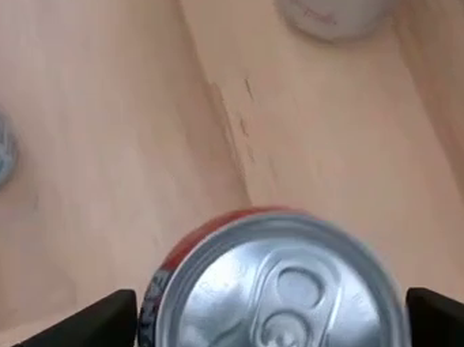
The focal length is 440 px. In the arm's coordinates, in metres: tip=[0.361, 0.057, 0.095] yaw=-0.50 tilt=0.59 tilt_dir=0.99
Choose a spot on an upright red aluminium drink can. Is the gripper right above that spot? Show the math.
Upright red aluminium drink can: pixel (276, 338)
Going straight down, the gripper lands at: (277, 303)
Offset right in the image ≈ -0.003 m
Offset up in the image ≈ -0.009 m
Image right, in the arm's axes = (cos(yaw), sin(yaw)) = (cos(-0.50), sin(-0.50)) = (0.878, -0.479)
Image up, in the arm's axes = (-sin(yaw), cos(yaw)) = (0.479, 0.878)
Move = offset right × image right + offset up × image up = -0.003 × (0.878, -0.479) + (-0.009) × (0.479, 0.878) = (-0.007, -0.006) m
New position = tip + move = (0.361, 0.057) + (-0.007, -0.006) = (0.354, 0.051) m
Length of the move = √((-0.007)² + (-0.006)²) = 0.009 m
Lined up (within 0.02 m)? 0.009 < 0.02, so yes
